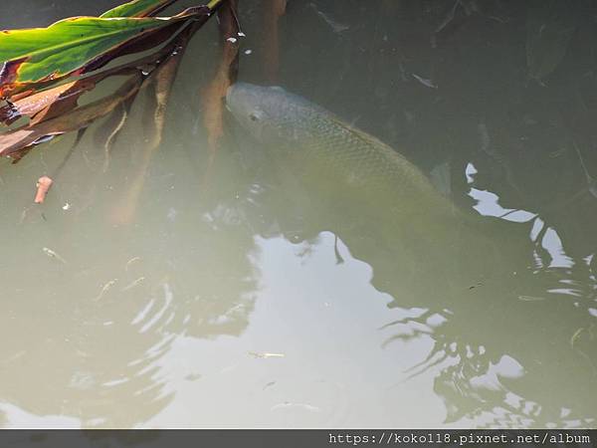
For a two-finger grasp, how wide is the grey fish underwater located at [363, 184] in feet? Just the number.

0.5

The grey fish underwater located at [363, 184] — real length in feet? Just the number.

1.5

